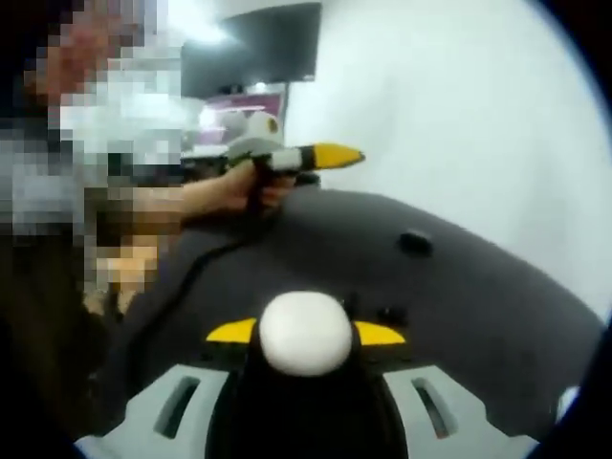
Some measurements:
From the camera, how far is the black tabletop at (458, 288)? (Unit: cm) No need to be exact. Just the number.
18
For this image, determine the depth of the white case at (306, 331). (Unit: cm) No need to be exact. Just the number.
8
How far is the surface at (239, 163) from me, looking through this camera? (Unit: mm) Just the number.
258
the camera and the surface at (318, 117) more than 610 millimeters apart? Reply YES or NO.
YES
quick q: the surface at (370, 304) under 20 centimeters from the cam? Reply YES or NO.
YES
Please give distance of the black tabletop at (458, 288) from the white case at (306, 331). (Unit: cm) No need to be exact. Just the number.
20
